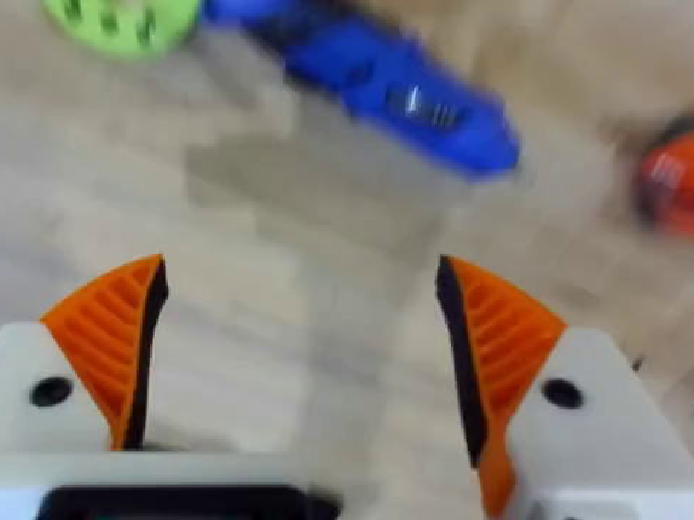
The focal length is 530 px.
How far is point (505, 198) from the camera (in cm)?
37.1
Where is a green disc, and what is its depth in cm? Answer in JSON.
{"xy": [132, 29], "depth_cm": 28.5}
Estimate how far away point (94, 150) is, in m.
0.330
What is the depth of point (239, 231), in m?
0.364
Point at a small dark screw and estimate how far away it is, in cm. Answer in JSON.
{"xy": [52, 390], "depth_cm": 12.5}
